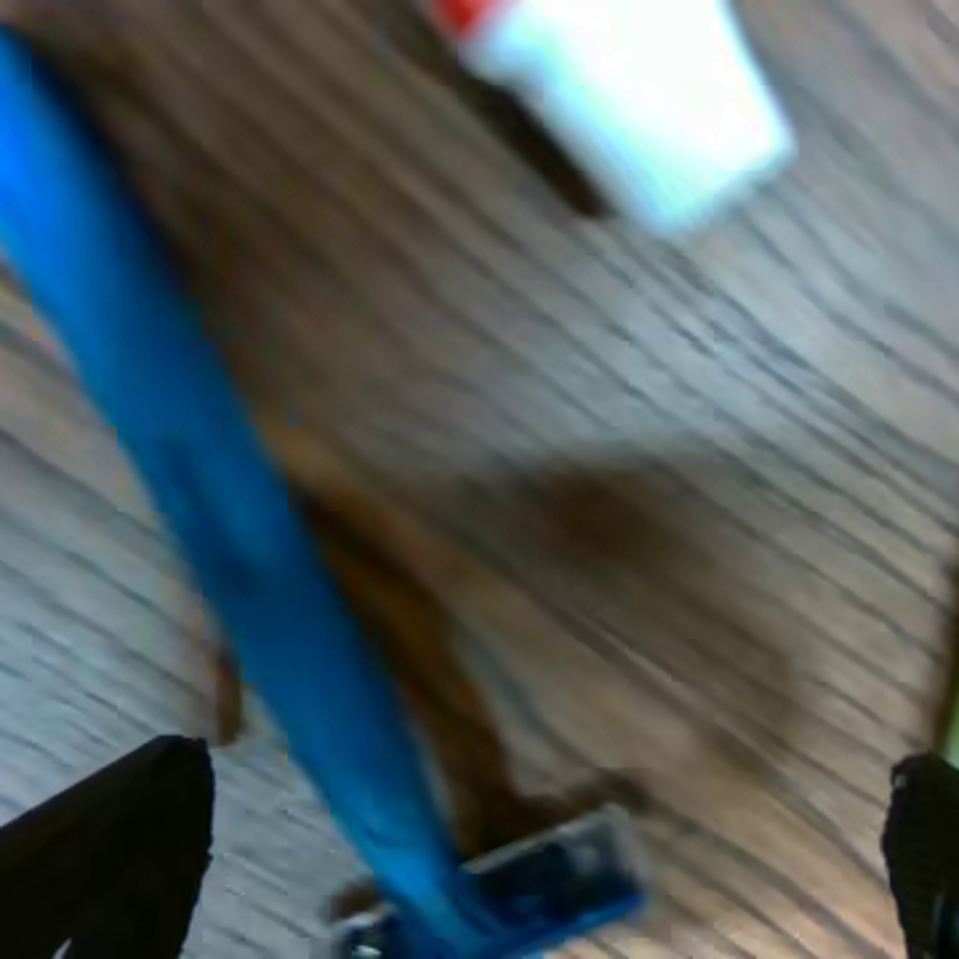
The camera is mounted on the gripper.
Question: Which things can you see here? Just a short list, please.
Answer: Blue razor, white object with a red part, green edge, dark gripper fingers

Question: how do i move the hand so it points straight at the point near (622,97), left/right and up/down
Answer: 0.8 centimeters to the right and 6.9 centimeters up in the tool frame.

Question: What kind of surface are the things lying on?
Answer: They are lying on a grey-brown surface with a wood-grain look.

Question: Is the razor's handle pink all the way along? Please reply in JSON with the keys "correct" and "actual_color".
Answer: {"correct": false, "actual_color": "blue"}

